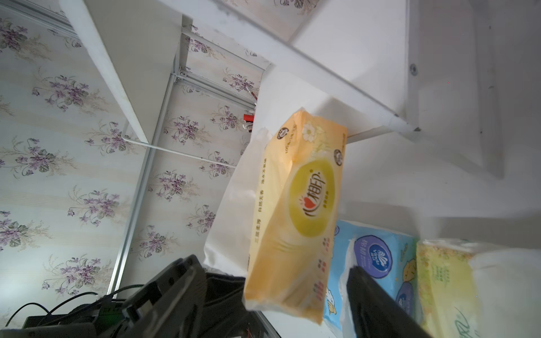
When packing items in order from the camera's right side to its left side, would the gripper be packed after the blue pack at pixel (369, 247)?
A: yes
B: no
A
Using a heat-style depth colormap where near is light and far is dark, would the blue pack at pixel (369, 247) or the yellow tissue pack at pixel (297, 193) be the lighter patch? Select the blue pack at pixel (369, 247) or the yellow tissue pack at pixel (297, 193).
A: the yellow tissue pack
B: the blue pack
A
